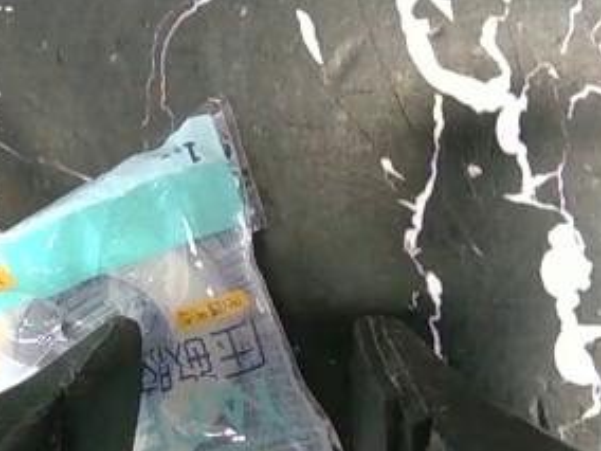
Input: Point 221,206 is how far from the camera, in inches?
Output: roughly 5.8 inches
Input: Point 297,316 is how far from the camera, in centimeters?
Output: roughly 15.6 centimeters
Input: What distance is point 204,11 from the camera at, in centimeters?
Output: roughly 15.4 centimeters
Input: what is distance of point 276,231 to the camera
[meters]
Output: roughly 0.155 meters
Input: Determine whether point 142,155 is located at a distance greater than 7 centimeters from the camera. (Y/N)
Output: Y
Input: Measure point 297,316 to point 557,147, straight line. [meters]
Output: roughly 0.056 meters
